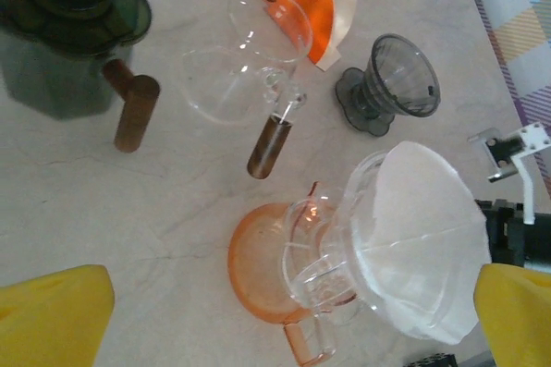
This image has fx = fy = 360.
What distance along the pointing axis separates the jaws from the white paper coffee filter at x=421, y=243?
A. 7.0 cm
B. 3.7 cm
A
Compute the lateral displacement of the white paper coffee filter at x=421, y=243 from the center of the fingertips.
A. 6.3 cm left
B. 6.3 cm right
B
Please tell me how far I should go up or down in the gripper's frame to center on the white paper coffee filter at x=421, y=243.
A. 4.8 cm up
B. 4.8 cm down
B
